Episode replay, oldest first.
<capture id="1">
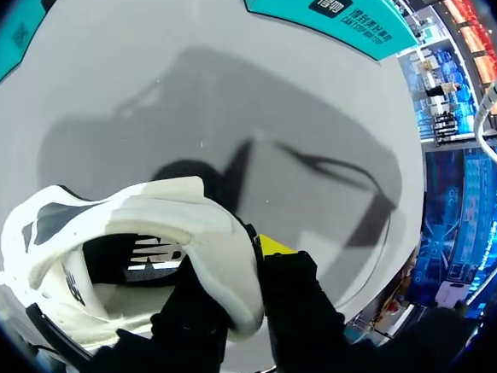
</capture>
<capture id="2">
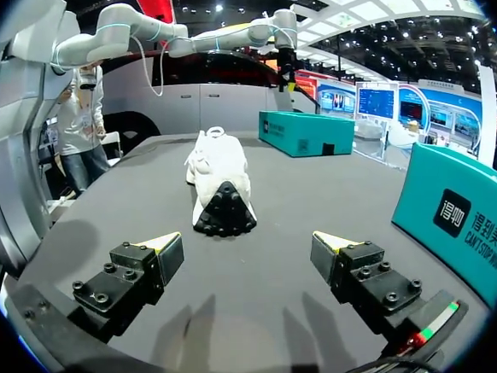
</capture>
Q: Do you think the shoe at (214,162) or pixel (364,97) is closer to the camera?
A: The shoe at (214,162), I think.
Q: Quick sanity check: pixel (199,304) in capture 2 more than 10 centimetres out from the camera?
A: yes
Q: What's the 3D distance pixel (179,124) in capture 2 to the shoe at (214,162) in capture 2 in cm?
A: Somewhere around 262.6 centimetres.
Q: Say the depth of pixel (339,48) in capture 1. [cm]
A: Around 23.3 centimetres.
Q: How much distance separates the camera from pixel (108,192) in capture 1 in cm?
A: Estimated at 13.4 centimetres.
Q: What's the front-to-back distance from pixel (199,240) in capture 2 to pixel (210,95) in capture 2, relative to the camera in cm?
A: Pixel (210,95) in capture 2 sits 217.4 centimetres further back.
